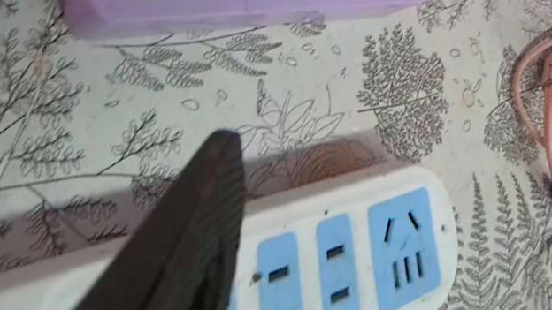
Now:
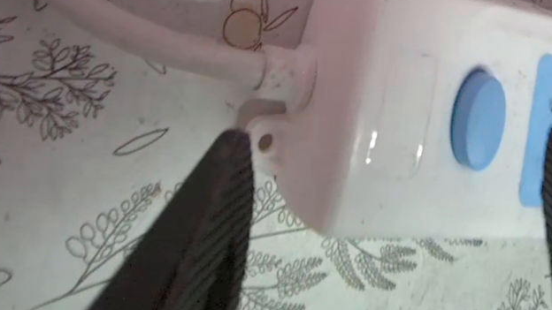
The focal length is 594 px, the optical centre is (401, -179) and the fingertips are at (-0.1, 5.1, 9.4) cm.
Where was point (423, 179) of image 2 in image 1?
out of view
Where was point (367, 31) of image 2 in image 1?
out of view
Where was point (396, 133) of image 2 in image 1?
out of view
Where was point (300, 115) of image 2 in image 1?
out of view
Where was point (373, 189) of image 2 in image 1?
out of view
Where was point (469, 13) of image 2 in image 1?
[33, 302]
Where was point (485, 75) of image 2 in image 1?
out of view
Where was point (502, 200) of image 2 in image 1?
out of view
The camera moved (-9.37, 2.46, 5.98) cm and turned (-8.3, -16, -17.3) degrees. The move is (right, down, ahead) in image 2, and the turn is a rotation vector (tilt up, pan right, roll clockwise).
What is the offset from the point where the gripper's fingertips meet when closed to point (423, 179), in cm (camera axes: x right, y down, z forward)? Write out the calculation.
In image 1: out of view, so can't triangulate
Estimated depth ≈ 13.1 cm
Right of the camera ≈ 0.5 cm
Down from the camera ≈ 7.4 cm
Offset = (right, down, depth) - fingertips = (0.5, 7.4, 13.1) - (-0.1, 5.1, 9.4) = (0.6, 2.3, 3.7) cm
Is that point where the fingertips would close? no
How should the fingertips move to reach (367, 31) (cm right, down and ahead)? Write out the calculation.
In image 1: out of view, so can't triangulate
Estimated depth ≈ 12.8 cm
Right of the camera ≈ -0.7 cm
Down from the camera ≈ 4.2 cm
Offset = (right, down, depth) - fingertips = (-0.7, 4.2, 12.8) - (-0.1, 5.1, 9.4) = (-0.6, -0.9, 3.4) cm
Is that point where the fingertips would close? no
